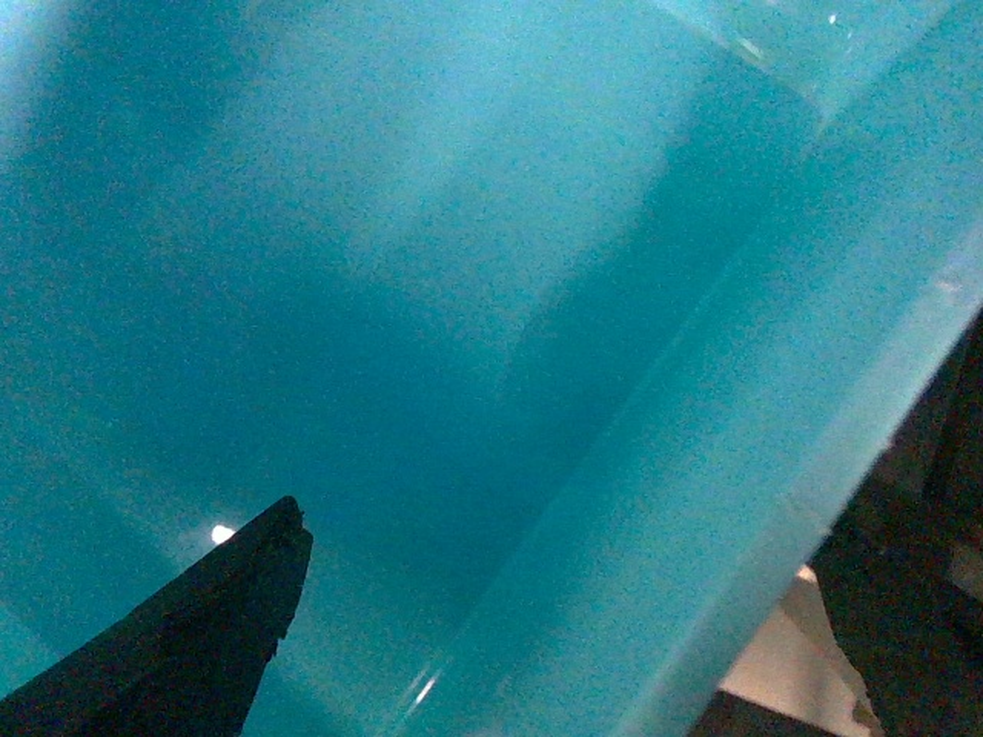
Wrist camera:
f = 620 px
side-to-side offset of the bin near (383, 309) from fingertips 4.1 centimeters left
How far ahead of the fingertips is the bin near (383, 309), measured along the gripper's pointing direction? ~7.0 centimeters
